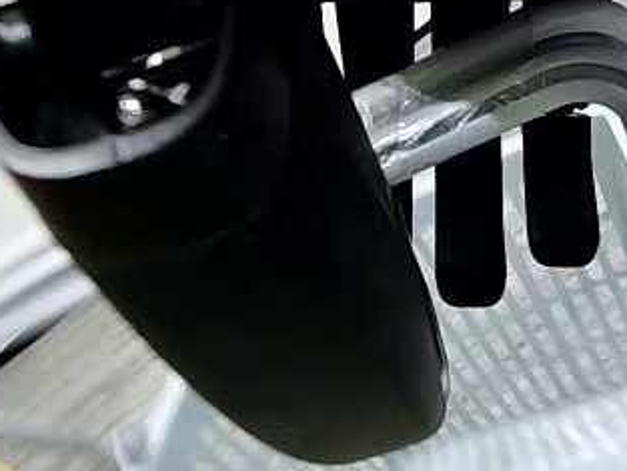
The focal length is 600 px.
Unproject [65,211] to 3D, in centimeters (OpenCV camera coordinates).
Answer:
(-2.0, -0.2, 5.4)

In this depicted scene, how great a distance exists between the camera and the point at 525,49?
8.1 centimetres

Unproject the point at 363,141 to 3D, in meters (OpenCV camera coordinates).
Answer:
(0.005, -0.010, 0.064)

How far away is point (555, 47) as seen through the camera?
79 millimetres

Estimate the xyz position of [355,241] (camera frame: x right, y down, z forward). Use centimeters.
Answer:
(0.4, 0.1, 6.1)

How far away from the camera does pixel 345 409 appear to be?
74 mm

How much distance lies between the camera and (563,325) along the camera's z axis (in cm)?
37.7

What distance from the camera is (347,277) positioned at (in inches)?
2.42

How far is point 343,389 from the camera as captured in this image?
71mm

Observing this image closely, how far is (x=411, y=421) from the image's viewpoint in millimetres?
78

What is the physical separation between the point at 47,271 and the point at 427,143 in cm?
11.2

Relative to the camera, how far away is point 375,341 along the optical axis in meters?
0.068

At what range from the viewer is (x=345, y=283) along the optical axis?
0.062m

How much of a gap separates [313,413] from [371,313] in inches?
0.66

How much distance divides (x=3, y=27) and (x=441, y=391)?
0.211 feet
